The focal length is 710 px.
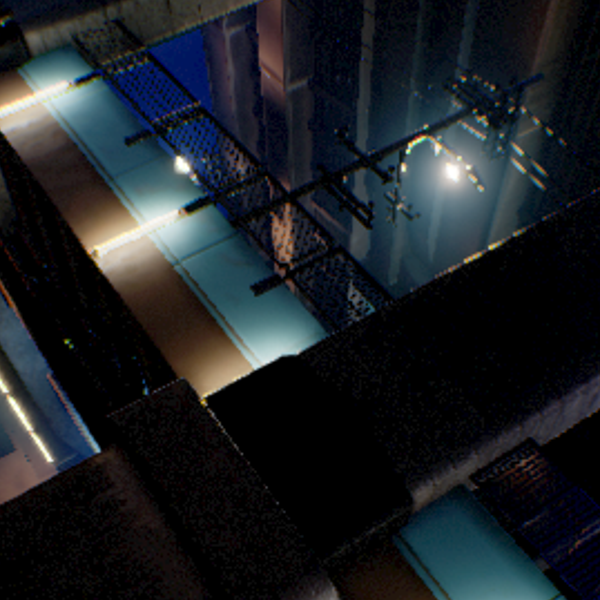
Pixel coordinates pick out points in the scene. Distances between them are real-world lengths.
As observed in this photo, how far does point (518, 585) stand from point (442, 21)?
20.5 m

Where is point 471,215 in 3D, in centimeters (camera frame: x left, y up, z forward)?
(-648, 287, 2858)

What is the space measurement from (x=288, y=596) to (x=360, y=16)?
26.3 meters

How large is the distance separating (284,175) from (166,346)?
2722cm

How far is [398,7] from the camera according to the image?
26.1m

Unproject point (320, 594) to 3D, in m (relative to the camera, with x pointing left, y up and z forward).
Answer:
(-0.26, -3.73, 8.47)

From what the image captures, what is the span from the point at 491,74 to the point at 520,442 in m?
17.3

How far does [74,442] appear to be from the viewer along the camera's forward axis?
2560cm

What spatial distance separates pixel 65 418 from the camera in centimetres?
2456

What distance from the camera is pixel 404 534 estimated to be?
969cm

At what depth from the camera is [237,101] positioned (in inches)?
1603

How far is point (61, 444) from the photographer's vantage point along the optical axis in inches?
1081

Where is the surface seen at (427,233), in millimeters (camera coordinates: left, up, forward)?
(-5206, 2405, 30812)

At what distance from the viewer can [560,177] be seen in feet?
86.2

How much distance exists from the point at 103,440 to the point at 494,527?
5.99 metres

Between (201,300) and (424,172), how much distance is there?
1832 centimetres

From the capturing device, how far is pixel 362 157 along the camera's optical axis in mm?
16085

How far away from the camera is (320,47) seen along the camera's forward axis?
34.1m
